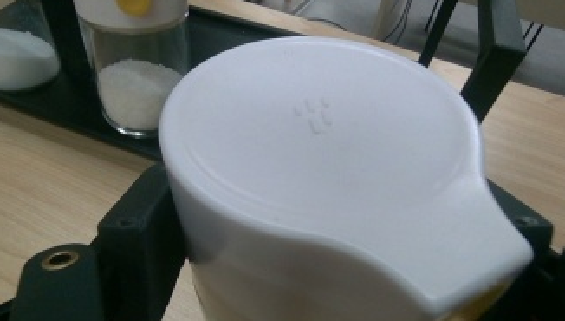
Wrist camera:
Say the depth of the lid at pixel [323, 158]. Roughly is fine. Approx. 6cm.
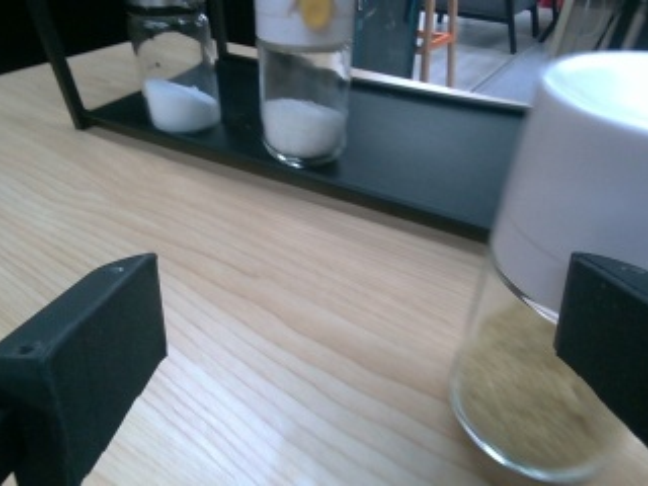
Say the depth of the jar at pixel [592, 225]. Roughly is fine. Approx. 9cm.
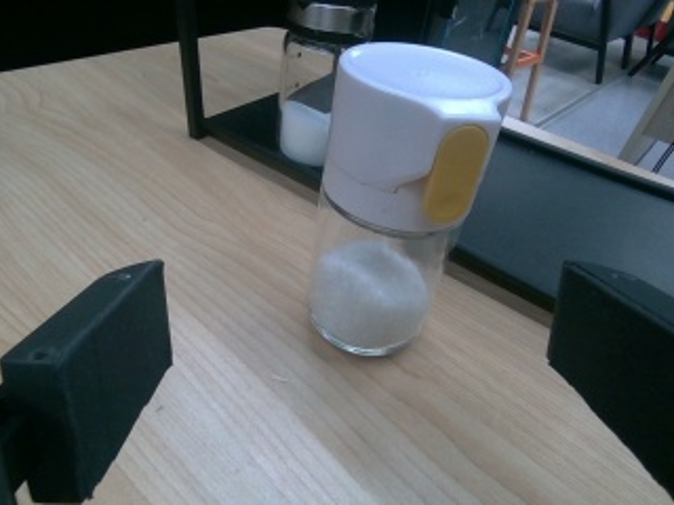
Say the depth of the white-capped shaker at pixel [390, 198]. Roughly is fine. Approx. 16cm.
